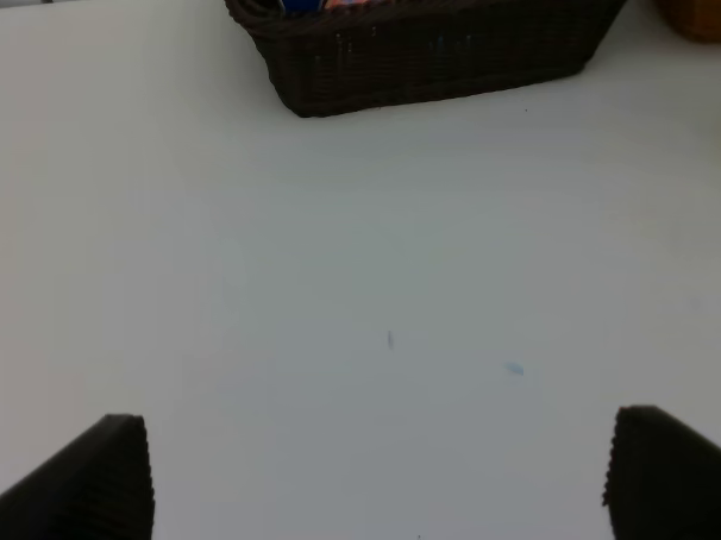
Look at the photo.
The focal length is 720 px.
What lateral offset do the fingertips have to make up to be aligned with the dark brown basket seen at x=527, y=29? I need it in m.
Right: 0.106 m
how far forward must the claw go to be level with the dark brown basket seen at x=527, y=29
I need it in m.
0.380 m
